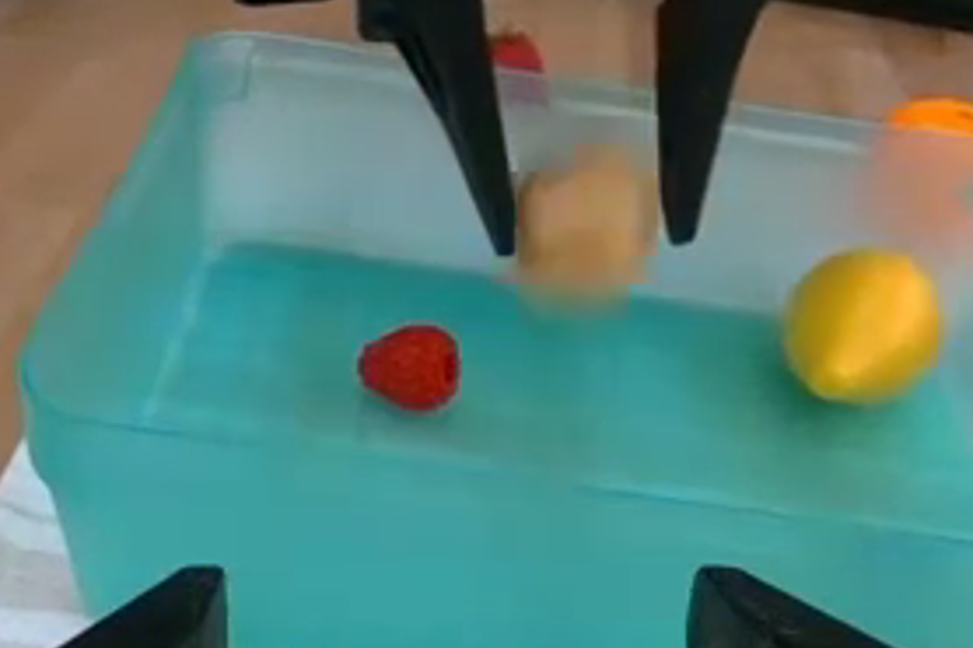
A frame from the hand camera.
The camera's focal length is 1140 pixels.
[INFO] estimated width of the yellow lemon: 4.1 cm.
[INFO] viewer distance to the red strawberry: 30.4 cm.
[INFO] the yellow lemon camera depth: 31.4 cm.
